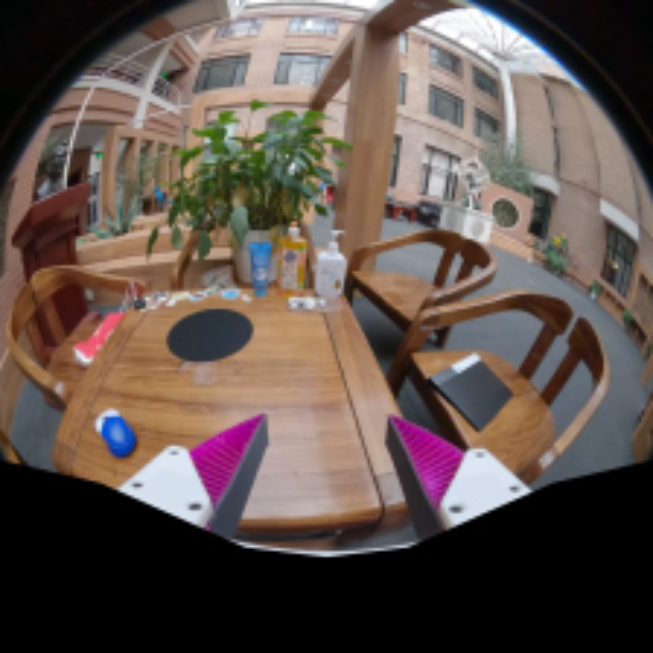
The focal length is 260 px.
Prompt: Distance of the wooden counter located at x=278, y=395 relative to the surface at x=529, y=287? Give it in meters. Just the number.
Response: 4.483

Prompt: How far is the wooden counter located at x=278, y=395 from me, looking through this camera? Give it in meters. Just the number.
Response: 0.431

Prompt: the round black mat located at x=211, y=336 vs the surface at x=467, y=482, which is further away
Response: round black mat located at x=211, y=336

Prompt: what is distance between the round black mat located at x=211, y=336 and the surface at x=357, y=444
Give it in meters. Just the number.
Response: 0.394

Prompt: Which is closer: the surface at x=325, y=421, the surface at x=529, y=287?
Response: surface at x=325, y=421

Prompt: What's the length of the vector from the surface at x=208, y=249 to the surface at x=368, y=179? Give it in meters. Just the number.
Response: 1.189

